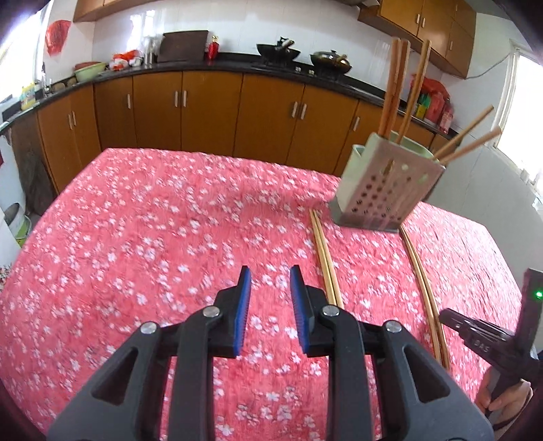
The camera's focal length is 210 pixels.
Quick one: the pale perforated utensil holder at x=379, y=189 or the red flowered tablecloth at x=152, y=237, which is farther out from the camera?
pale perforated utensil holder
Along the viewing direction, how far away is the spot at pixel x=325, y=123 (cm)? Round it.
126
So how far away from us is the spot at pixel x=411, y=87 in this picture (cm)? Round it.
140
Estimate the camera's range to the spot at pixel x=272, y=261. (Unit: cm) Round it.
23
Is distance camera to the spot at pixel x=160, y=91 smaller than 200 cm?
yes
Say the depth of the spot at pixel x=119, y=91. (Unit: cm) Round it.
94
